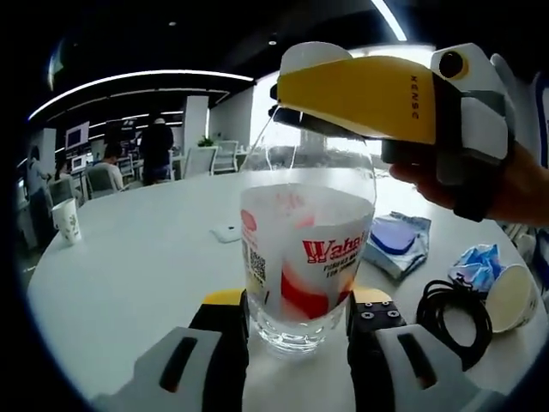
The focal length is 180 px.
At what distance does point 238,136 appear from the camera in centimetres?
435.7

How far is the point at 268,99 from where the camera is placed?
3546mm

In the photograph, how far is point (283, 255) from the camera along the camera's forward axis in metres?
0.07

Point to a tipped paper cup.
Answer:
(512,297)

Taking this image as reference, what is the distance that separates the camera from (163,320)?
10.8cm

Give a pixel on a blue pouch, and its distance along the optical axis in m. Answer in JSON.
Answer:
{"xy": [395, 242], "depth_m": 0.243}

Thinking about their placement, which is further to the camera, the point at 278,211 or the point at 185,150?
the point at 185,150

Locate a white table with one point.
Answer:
(128,266)

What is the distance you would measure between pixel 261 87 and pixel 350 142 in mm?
4663

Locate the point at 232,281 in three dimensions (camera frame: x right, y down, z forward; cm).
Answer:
(-6.4, 7.5, 17.5)

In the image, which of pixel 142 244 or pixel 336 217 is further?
pixel 142 244

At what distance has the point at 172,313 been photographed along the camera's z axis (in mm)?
119

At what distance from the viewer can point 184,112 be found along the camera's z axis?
398.4cm

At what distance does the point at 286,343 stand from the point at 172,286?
0.443 feet

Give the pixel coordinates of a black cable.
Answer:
[454,311]

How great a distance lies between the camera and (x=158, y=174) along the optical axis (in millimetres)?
1754

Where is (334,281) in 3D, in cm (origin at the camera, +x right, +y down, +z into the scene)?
(1.8, 3.0, 7.1)

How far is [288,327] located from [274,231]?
0.06m

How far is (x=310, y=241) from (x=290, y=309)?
0.125 feet

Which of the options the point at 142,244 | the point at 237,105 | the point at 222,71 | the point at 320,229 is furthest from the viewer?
the point at 237,105

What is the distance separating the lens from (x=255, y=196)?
0.221 ft
